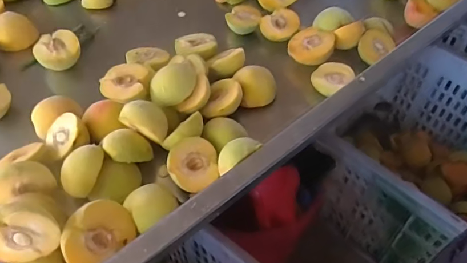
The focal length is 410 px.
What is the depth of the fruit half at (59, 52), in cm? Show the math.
Edges: (31, 50), (81, 50)
Actual size: about 7.2 cm
Size in pixels = 81 - 31 = 50 px
Distance from the camera = focal length * actual size / size in pixels = 410 * 7.2 / 50 = 59.0 cm
